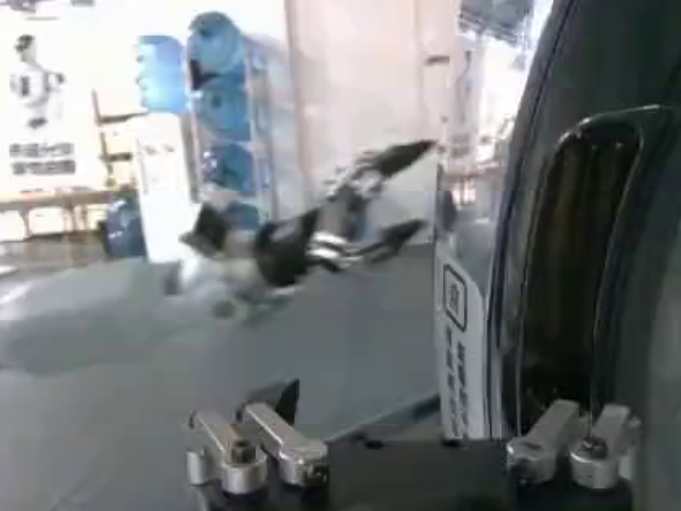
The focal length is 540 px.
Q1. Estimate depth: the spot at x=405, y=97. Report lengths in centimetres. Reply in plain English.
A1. In camera coordinates, the spot at x=405, y=97 has a depth of 299 cm.

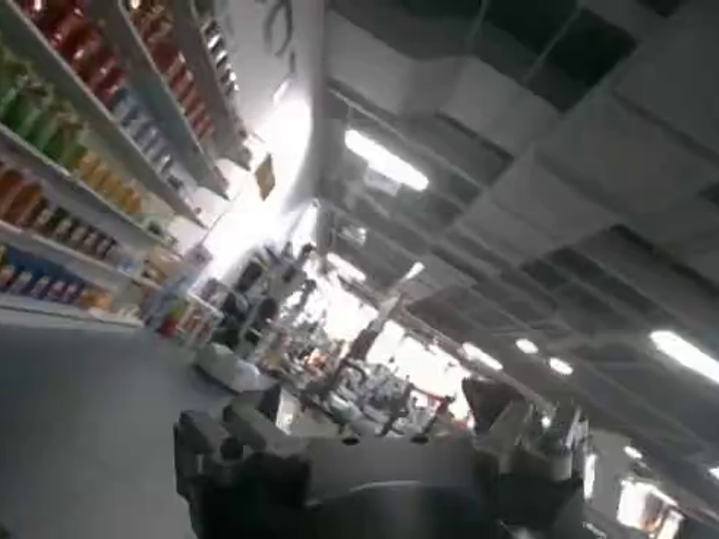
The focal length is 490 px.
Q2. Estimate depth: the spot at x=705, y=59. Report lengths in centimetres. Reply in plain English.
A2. In camera coordinates, the spot at x=705, y=59 has a depth of 290 cm.

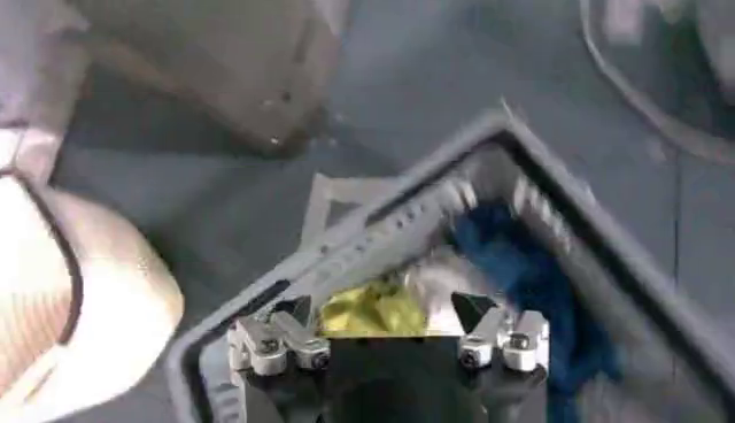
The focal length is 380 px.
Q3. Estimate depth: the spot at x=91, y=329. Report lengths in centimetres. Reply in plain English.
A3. In camera coordinates, the spot at x=91, y=329 has a depth of 51 cm.

